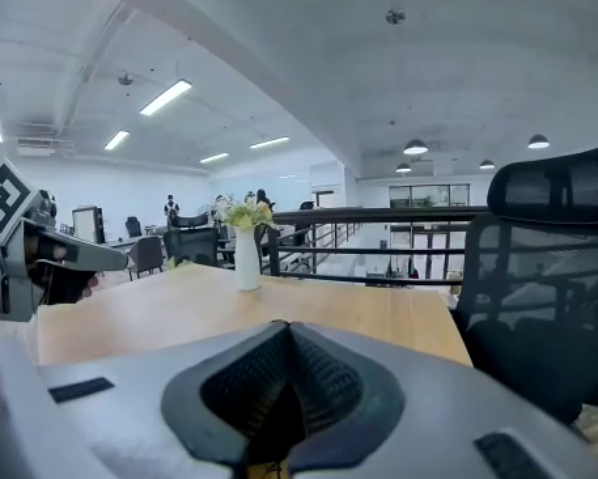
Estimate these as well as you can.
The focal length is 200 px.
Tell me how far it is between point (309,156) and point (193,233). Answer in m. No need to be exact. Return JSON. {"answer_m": 4.15}
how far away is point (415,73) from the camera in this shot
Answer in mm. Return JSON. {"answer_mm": 2374}
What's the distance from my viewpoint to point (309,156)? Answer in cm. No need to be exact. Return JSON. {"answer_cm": 499}
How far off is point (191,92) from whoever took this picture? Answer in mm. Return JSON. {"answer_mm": 2649}
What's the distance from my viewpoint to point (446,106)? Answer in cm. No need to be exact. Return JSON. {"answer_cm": 302}
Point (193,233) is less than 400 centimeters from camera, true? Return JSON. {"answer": true}
